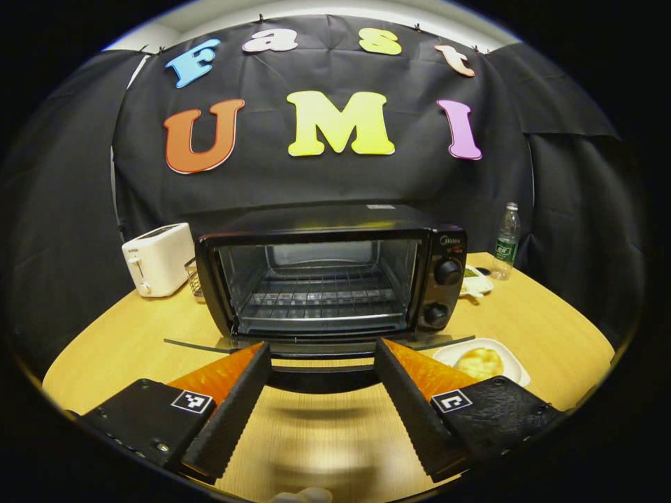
Input: please estimate depth for the bun at (479,362)
In millimetres, please. Tell me briefly.
Output: The bun at (479,362) sits about 202 millimeters away.
Input: Judging from the image, how far is the bun at (479,362) from the black electric oven at (328,230) in millimetres? Tell me briefly.
Output: Just about 261 millimeters.
Input: Give me the depth of the white toaster at (159,258). In millimetres, please. Tell me briefly.
Output: Maybe 386 millimeters.
Input: If I drew a straight line from the spot at (341,265) to the white toaster at (159,258), how long would it be in millimetres? Tell me briefly.
Output: Best guess: 420 millimeters.
Input: How far does the black electric oven at (328,230) lie from the point of view of this shot in millimetres? Tell me briefly.
Output: About 235 millimeters from the camera.
Input: the depth at the spot at (171,184) in millimetres? Tell me briefly.
Output: Roughly 568 millimeters.
Input: depth of the spot at (214,169)
In millimetres, please. Tell me briefly.
Output: That's 579 millimeters.
